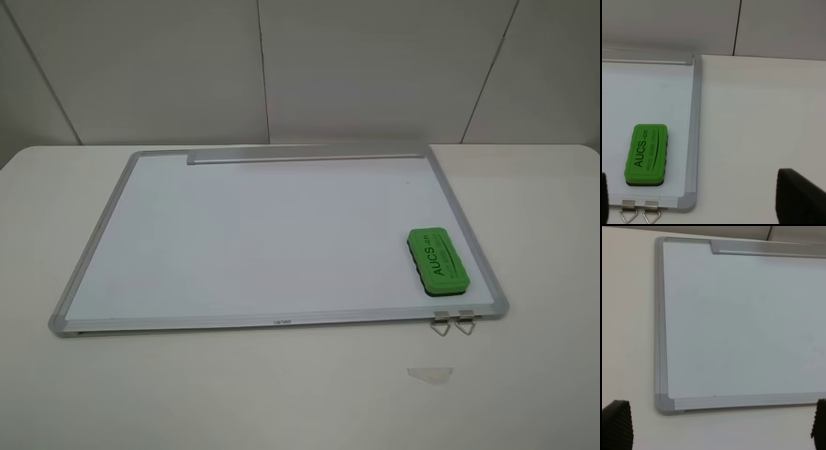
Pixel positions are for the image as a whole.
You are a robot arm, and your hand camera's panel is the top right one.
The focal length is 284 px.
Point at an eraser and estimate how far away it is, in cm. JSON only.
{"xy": [646, 154], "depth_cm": 44.3}
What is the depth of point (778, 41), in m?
0.637
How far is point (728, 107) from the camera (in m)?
0.538
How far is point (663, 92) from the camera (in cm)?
56.7
